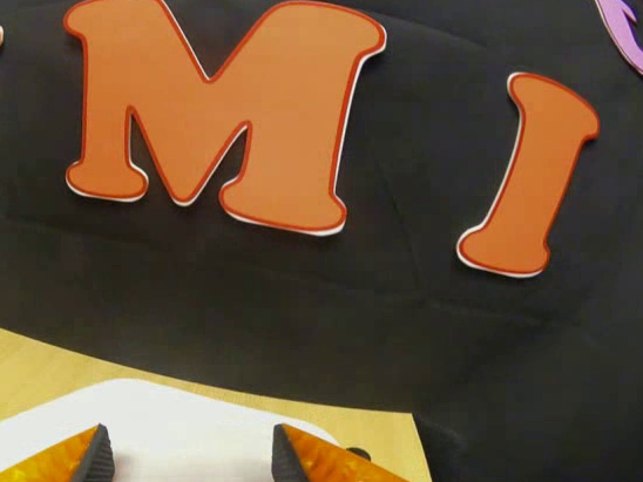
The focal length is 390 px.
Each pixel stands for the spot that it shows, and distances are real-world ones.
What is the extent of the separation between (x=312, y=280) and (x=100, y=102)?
0.363m

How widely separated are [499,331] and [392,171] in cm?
31.8

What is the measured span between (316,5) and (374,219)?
0.922ft

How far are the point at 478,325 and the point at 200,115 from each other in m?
0.483

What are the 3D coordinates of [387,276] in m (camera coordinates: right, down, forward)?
(0.086, 0.048, 0.475)

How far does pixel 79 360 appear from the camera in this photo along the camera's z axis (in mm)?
541

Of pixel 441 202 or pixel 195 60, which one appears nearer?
pixel 195 60

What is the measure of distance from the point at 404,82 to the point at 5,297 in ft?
2.427

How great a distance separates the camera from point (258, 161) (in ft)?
1.326

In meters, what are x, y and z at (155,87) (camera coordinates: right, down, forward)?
(-0.169, -0.201, 0.360)

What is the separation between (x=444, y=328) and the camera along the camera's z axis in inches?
20.24

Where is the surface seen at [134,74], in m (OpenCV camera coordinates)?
(-0.192, -0.223, 0.351)

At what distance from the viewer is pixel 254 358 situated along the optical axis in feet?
1.754

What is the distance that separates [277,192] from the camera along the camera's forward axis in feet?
1.384

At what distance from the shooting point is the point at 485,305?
497mm

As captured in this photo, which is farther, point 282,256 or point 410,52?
point 282,256

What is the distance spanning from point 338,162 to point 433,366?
376 mm

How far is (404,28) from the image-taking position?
34.7cm

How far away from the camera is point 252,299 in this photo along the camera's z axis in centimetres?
48.9

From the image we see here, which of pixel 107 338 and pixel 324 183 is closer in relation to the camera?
pixel 324 183

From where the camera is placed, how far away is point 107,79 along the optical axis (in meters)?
0.350
